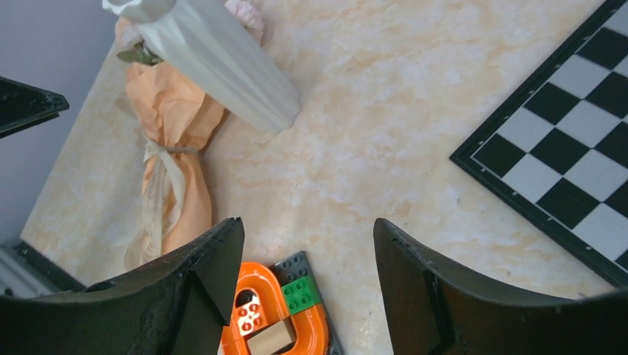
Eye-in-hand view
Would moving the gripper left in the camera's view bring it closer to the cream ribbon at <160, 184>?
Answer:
Yes
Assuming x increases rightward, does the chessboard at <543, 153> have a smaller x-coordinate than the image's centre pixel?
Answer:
No
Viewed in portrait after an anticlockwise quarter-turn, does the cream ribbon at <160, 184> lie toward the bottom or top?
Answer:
Bottom
